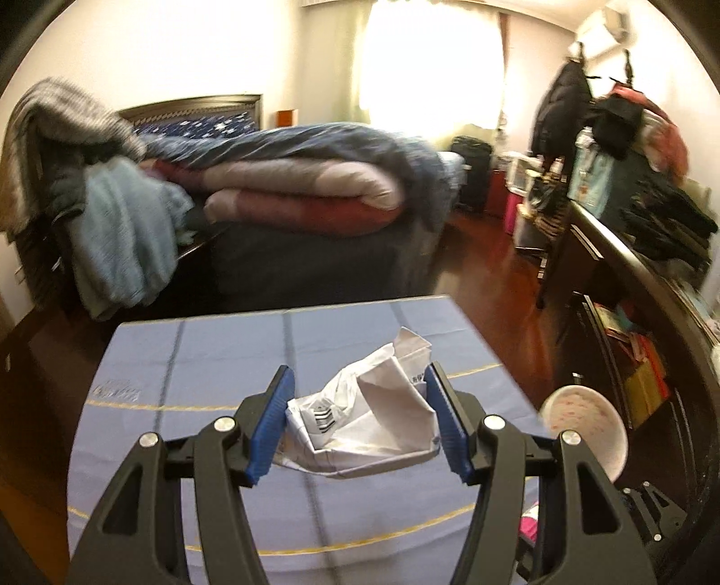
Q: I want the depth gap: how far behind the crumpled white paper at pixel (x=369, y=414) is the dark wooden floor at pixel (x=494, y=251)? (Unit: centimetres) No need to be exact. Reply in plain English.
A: Seen from the camera, the dark wooden floor at pixel (x=494, y=251) lies further off than the crumpled white paper at pixel (x=369, y=414) by about 178 cm.
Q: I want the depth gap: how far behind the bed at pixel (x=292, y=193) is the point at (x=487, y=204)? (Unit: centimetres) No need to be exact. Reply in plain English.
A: Seen from the camera, the point at (x=487, y=204) lies further off than the bed at pixel (x=292, y=193) by about 187 cm.
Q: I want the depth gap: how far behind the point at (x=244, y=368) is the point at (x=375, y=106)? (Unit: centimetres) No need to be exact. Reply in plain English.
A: Seen from the camera, the point at (x=375, y=106) lies further off than the point at (x=244, y=368) by about 223 cm.
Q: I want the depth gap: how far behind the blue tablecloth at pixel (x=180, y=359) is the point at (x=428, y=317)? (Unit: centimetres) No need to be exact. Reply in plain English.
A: Seen from the camera, the point at (x=428, y=317) lies further off than the blue tablecloth at pixel (x=180, y=359) by about 11 cm.
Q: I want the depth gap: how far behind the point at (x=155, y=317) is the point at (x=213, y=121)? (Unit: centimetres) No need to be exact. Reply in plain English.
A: Seen from the camera, the point at (x=213, y=121) lies further off than the point at (x=155, y=317) by about 101 cm.
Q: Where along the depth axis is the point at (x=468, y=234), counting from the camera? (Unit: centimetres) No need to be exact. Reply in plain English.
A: From the lens, the point at (x=468, y=234) is about 208 cm away.
